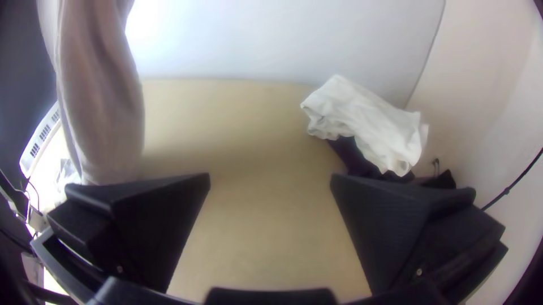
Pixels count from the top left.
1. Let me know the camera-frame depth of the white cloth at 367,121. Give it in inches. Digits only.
12.8
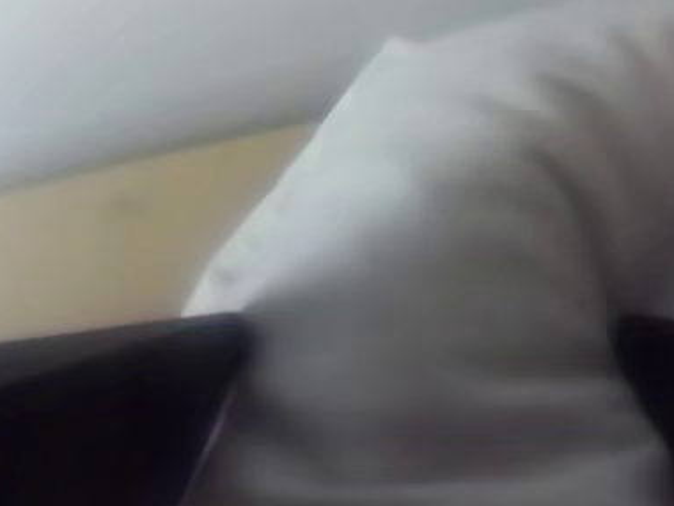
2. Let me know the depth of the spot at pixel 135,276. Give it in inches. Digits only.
12.9
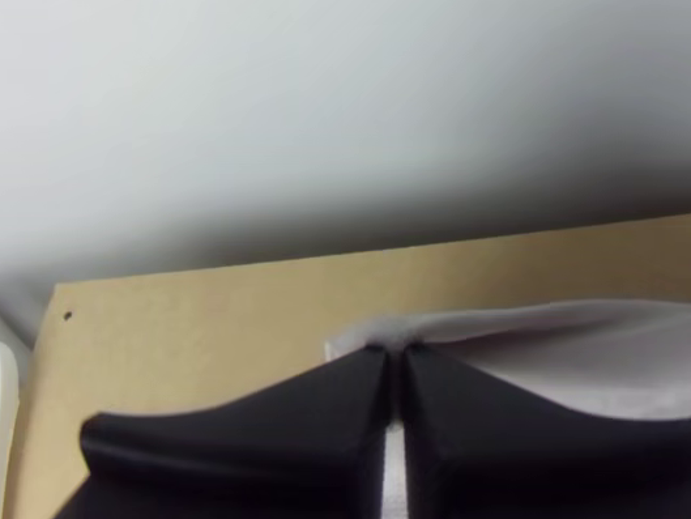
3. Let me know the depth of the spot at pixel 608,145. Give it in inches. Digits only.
12.2
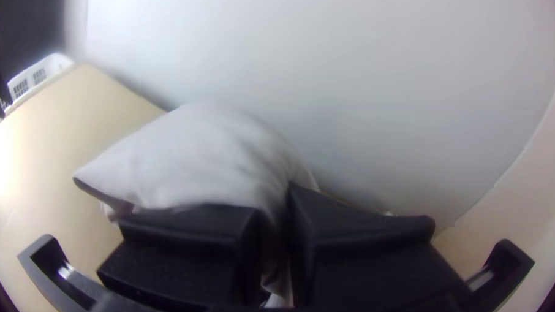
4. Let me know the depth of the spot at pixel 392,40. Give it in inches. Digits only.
12.5
